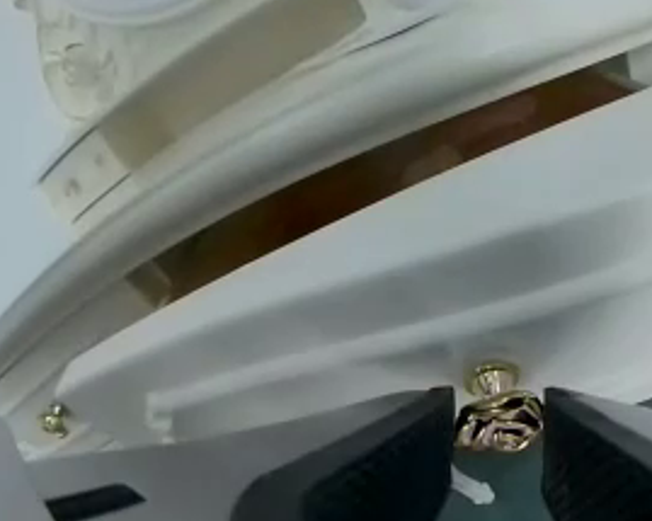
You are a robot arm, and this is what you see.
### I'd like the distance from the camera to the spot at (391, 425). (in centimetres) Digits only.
8.8

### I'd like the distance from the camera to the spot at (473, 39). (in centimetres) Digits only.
11.5

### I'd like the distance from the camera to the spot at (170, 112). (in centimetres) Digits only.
56.6

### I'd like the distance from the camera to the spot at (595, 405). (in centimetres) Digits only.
7.2

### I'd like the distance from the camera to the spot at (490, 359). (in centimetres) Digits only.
10.0

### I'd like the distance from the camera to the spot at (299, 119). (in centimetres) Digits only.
15.1

